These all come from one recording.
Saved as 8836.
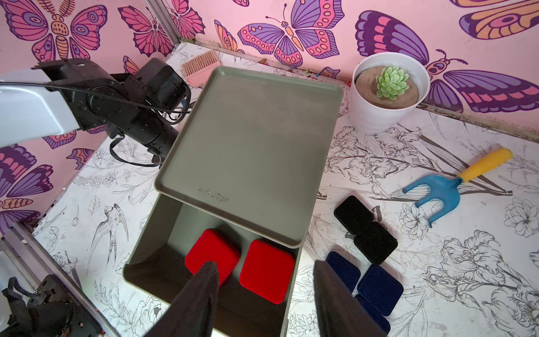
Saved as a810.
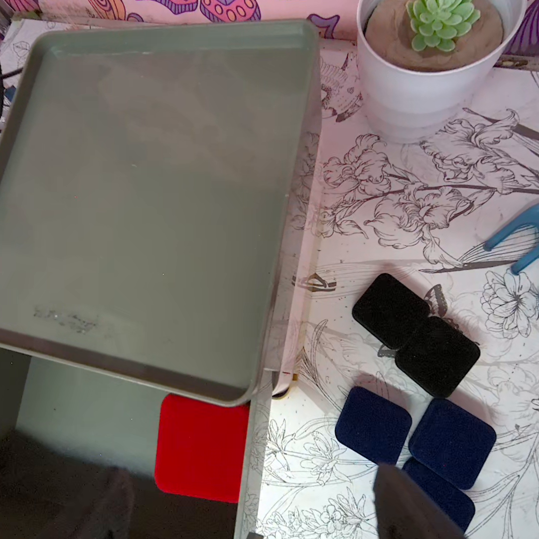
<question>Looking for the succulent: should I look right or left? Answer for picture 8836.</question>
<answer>Right.</answer>
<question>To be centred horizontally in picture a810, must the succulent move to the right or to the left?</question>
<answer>Left.</answer>
